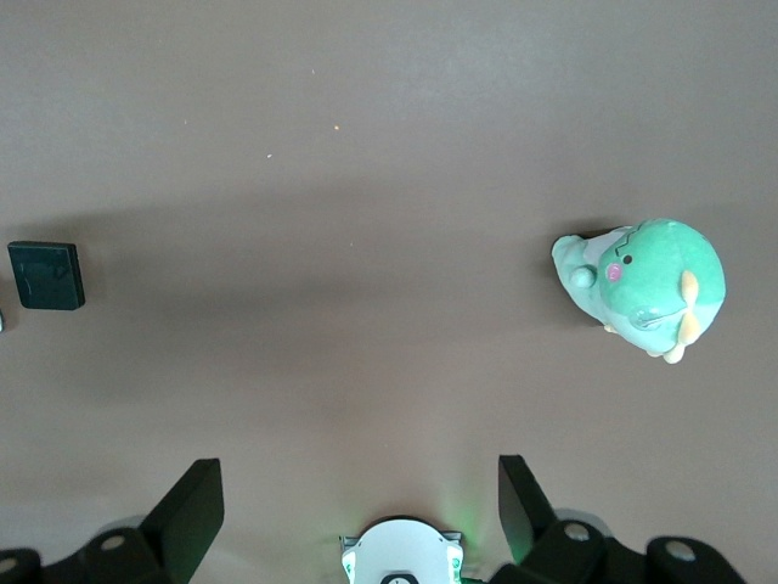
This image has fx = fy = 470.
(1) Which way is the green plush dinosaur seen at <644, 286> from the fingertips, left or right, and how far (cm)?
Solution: 23.3 centimeters to the right.
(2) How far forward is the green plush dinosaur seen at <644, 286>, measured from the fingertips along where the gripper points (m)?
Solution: 0.246 meters.
